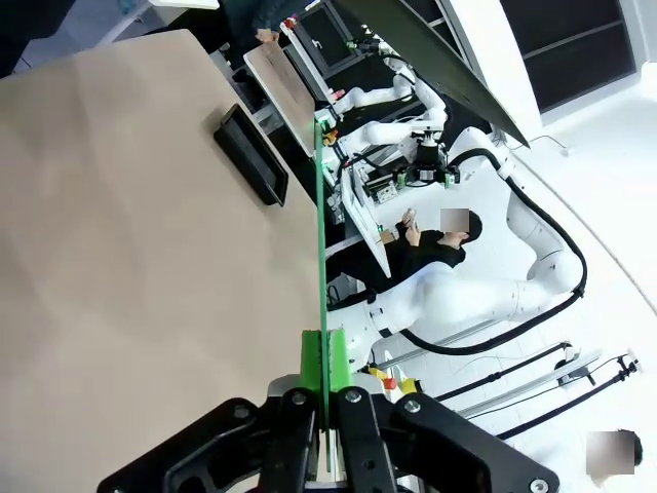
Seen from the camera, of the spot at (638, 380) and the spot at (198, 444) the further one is the spot at (638, 380).
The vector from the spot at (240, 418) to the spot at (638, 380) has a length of 284 centimeters.
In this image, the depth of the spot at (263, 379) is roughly 43 centimeters.
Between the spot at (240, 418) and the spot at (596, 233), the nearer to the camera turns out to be the spot at (240, 418).
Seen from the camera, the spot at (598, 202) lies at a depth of 299 centimeters.
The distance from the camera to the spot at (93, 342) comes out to 24 centimeters.
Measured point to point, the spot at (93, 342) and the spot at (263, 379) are 23 centimeters apart.
